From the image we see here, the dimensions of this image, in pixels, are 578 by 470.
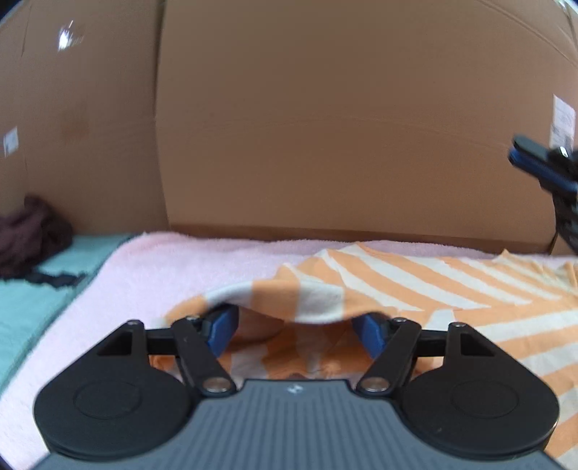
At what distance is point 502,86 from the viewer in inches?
9.46

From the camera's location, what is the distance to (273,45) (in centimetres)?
24.2

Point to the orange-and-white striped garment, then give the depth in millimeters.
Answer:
[415, 286], 276 millimeters

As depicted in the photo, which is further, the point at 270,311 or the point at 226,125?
the point at 226,125

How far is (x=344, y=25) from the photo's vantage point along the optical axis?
8.99 inches

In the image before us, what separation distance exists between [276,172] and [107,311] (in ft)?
0.82

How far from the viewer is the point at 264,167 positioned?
311 mm

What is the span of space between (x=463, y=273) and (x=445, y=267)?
0.082 ft

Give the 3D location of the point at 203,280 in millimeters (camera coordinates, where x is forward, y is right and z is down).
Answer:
(290, -104, 43)

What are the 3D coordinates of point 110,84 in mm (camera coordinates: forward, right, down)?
(270, -267, -226)

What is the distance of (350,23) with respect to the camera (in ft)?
0.74

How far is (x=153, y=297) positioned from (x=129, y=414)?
0.25 meters

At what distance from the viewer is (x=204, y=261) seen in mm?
322

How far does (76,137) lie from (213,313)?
412 mm

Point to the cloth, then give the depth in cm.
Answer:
[289, 300], 13.1 cm

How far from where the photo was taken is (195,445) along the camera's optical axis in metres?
0.04

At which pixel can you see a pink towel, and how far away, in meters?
[163, 267], 0.303 meters

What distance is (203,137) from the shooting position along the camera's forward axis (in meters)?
0.29

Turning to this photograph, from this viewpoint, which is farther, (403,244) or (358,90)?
(403,244)

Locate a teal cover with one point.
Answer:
(53, 292)

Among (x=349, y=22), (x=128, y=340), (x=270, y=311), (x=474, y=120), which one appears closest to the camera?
(x=128, y=340)
